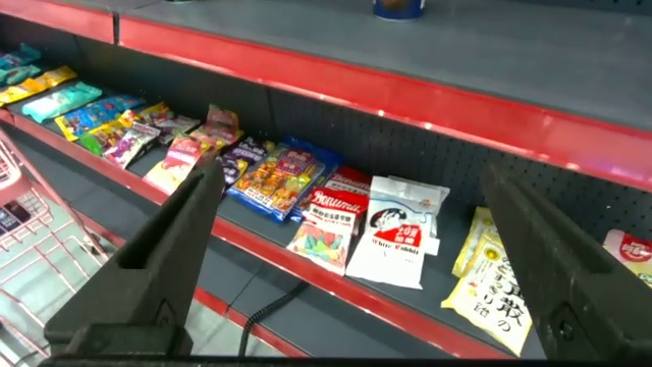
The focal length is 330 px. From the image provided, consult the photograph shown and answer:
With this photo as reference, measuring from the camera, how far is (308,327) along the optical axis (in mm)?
956

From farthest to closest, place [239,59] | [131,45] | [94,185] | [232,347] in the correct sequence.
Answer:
[94,185], [232,347], [131,45], [239,59]

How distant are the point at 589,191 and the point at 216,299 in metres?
0.99

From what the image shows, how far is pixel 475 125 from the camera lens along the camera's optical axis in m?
0.28

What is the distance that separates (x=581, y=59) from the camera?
32.9 cm

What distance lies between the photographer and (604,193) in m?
0.59

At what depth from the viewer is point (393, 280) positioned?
603mm

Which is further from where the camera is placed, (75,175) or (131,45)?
(75,175)

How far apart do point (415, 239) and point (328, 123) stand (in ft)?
1.13

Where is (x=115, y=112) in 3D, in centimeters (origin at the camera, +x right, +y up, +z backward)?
(-65.1, 22.5, -102.1)

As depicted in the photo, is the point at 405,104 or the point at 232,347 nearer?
the point at 405,104

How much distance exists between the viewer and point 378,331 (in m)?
0.94

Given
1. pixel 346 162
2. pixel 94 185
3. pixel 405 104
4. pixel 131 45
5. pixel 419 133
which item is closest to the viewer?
pixel 405 104

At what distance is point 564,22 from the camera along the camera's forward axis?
16.36 inches

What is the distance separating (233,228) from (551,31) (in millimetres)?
623

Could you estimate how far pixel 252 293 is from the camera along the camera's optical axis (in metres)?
1.04

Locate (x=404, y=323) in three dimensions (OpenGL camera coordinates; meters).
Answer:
(0.139, -0.244, -0.588)

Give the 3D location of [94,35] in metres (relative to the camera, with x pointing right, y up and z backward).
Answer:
(-0.340, 0.220, -0.483)

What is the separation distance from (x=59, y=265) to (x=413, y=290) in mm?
1338

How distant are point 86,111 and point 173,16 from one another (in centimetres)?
75.7

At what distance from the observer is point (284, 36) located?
373mm

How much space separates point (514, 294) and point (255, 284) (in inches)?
29.16

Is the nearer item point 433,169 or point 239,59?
point 239,59
